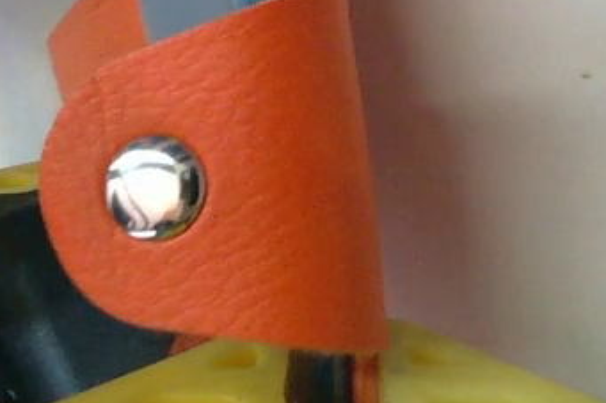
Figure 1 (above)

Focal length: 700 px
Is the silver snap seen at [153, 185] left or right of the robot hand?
That's left.
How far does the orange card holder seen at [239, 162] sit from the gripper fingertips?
My estimate: 4.3 cm.
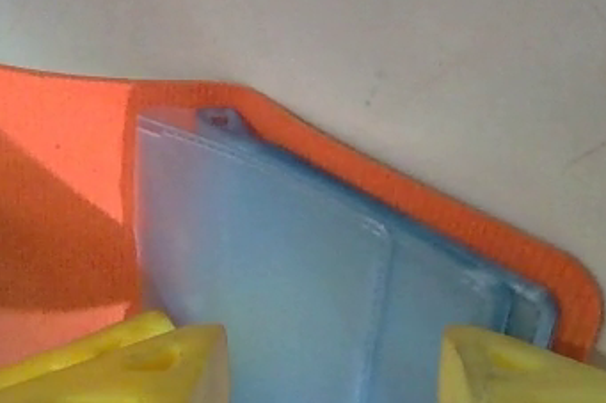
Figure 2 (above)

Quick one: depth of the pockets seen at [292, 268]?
11.9 cm from the camera.
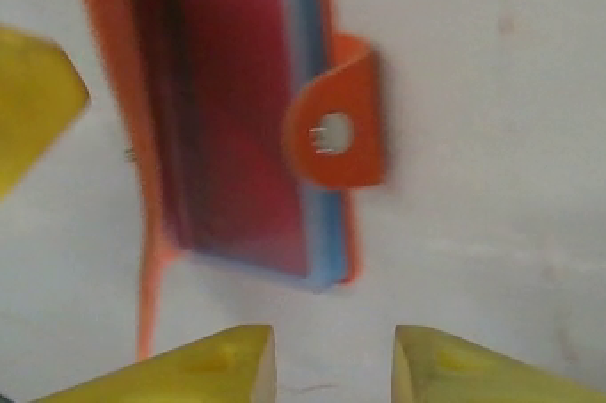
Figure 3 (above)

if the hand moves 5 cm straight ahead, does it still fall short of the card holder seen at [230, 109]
Yes.
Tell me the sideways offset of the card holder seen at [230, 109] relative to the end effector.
Looks like 3.0 cm to the left.
